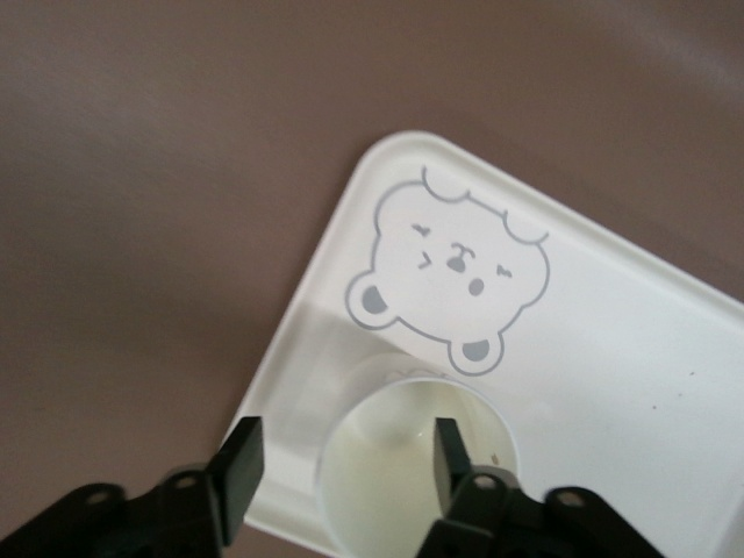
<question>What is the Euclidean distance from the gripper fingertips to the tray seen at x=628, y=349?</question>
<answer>18.3 cm</answer>
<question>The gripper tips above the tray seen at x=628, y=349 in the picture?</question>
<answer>no</answer>
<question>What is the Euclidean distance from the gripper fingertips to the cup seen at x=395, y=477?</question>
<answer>4.9 cm</answer>
